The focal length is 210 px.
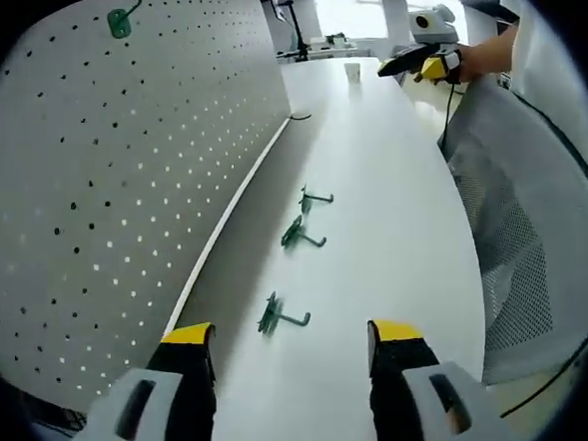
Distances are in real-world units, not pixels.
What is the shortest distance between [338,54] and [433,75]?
142.15 inches

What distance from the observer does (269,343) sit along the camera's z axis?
0.592 feet

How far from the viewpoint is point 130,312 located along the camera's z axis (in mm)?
150

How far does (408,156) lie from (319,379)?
1.182ft

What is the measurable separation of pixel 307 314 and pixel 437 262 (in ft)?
0.506

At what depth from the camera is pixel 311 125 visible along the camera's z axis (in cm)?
47.1

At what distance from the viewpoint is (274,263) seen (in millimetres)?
241

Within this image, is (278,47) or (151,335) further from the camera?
(278,47)

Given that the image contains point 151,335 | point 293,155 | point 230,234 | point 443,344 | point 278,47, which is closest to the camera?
point 443,344

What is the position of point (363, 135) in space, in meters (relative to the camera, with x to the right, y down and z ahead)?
(0.145, -0.178, 0.397)

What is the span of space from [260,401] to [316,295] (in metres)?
0.124

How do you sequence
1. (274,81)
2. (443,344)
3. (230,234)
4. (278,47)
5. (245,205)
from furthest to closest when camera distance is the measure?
(278,47) → (274,81) → (245,205) → (230,234) → (443,344)

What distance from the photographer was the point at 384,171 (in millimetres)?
309

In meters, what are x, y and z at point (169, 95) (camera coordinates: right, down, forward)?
(-0.139, -0.143, 0.177)

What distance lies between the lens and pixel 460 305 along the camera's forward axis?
0.154 m

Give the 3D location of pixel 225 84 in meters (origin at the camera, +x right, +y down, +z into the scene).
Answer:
(-0.105, -0.211, 0.264)

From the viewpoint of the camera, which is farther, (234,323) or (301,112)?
(301,112)

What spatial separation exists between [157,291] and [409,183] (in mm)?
365

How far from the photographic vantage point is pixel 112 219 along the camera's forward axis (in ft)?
0.449

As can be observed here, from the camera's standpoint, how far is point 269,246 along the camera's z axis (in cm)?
25.9

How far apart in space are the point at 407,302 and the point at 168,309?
0.868 feet

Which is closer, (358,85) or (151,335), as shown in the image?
(151,335)

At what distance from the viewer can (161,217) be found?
0.640 ft
